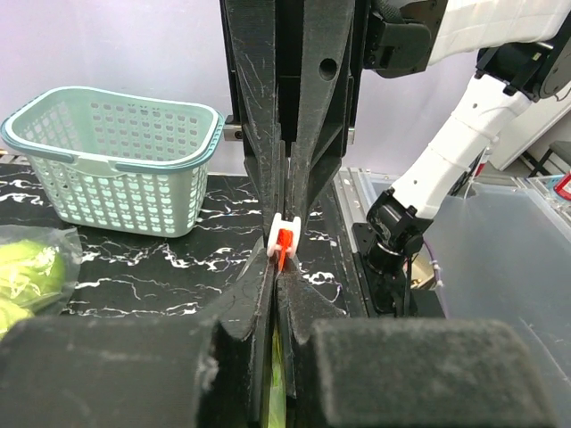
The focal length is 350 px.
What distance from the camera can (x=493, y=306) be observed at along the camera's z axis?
1.915 feet

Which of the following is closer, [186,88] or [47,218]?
[47,218]

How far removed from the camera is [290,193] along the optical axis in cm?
15.4

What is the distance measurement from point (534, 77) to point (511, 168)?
2.595 m

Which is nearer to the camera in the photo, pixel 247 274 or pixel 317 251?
pixel 247 274

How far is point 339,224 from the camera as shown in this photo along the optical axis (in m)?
0.687

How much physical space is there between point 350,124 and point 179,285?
407 millimetres

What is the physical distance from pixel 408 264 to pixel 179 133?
45.1 cm

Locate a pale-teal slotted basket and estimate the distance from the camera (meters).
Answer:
(117,160), 0.461 meters

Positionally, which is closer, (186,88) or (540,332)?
(540,332)

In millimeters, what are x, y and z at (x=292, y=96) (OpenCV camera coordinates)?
(7, -64, 188)

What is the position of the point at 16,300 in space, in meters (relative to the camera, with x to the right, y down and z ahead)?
(-0.301, 0.097, 0.395)

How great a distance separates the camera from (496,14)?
1.032 ft

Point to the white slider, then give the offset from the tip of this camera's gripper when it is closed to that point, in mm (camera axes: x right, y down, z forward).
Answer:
(283, 237), offset (3, -10, -10)

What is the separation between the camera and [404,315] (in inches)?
20.93

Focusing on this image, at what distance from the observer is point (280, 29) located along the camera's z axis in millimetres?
168

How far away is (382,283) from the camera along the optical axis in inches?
22.45

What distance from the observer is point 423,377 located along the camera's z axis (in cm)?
3.0

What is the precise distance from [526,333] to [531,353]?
0.118ft
